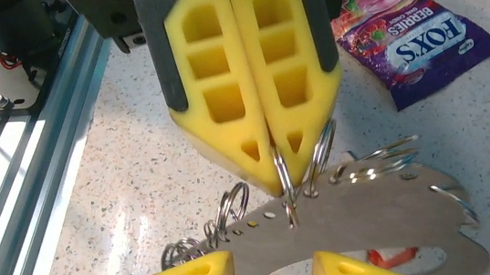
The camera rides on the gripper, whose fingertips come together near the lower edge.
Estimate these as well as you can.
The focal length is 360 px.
Prompt: State the lateral offset of the purple snack wrapper at pixel 415,43 with respect to the gripper tips. I need it in inches.
Response: 6 to the right

Prompt: Along the approach direction, how far must the gripper still advance to reach the purple snack wrapper at pixel 415,43 in inches?
Response: 11

